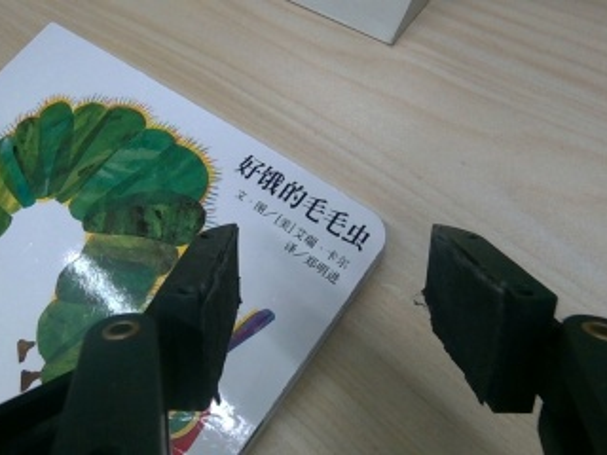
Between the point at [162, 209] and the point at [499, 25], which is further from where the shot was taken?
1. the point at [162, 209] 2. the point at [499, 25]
2. the point at [499, 25]
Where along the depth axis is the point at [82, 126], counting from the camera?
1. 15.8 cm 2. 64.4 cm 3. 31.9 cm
1. 15.8 cm
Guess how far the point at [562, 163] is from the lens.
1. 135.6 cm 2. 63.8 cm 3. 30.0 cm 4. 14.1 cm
4. 14.1 cm
